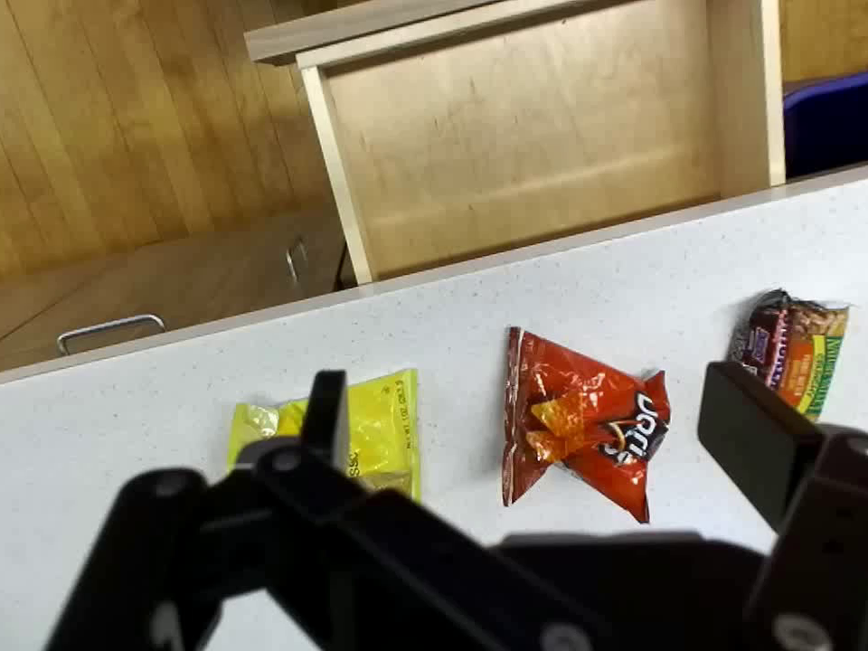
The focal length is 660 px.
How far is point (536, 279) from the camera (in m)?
0.504
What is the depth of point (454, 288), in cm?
50.5
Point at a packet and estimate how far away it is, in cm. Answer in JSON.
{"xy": [586, 414], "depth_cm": 47.1}
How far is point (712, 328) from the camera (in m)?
0.512
